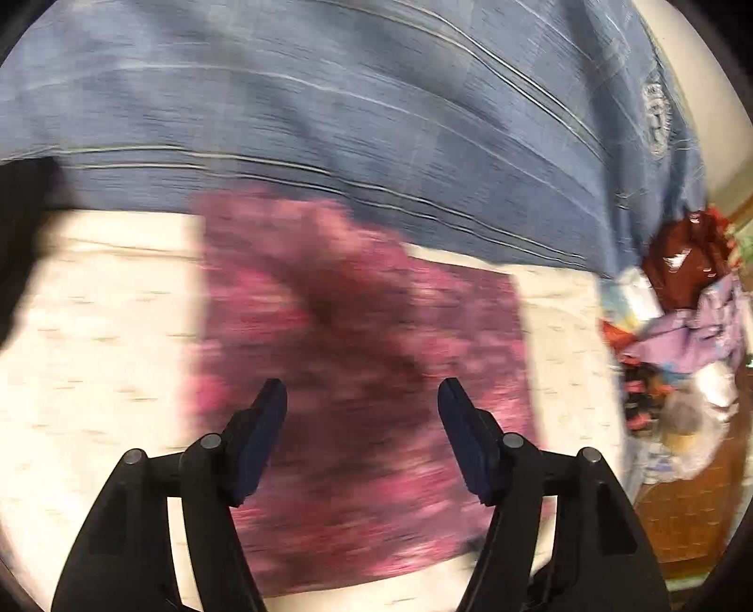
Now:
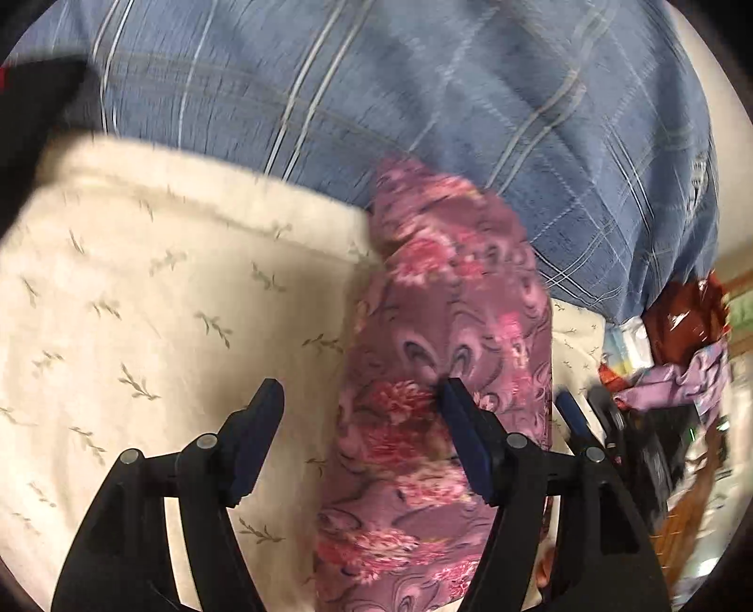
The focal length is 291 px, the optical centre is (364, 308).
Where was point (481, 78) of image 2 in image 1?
[355, 80]
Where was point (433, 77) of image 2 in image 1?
[311, 96]
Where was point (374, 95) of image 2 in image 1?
[268, 130]
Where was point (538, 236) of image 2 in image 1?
[479, 207]
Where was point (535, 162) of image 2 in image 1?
[444, 136]
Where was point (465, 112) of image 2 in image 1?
[351, 116]
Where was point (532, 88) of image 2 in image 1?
[410, 68]
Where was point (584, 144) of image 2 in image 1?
[492, 102]
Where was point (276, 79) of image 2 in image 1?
[193, 142]
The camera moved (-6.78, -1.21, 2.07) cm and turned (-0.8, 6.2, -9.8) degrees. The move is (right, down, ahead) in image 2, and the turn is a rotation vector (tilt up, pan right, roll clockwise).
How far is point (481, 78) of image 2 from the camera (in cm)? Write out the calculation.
Same point in image 1: (355, 80)
Lens distortion: too large to triangulate
Depth by eye ≈ 12.6 cm
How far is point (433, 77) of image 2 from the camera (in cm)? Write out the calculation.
Same point in image 1: (311, 96)
Lens distortion: too large to triangulate
Depth by eye ≈ 12.7 cm
